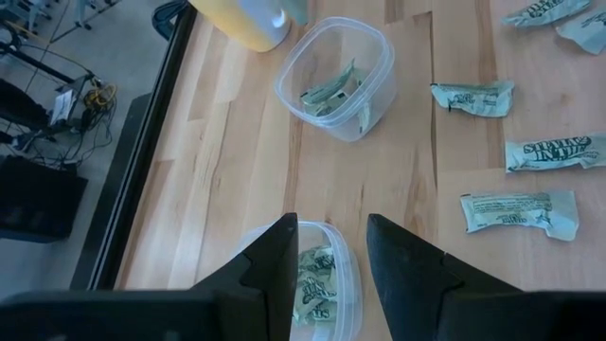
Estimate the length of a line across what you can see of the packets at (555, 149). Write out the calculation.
Real span ≈ 1.7 cm
Endpoints: (554, 139), (557, 167)
Apparent span = sqrt((557 - 554)^2 + (167 - 139)^2) = 28 px
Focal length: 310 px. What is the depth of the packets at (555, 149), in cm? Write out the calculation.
Depth = focal length * real span / apparent span = 310 * 1.7 / 28 = 18.8 cm
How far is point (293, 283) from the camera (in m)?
0.09
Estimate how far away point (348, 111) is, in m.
0.21
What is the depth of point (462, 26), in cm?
25.0
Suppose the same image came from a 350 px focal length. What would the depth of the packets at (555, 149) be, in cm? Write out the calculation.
Depth = focal length * real span / apparent span = 350 * 1.7 / 28 = 21.2 cm
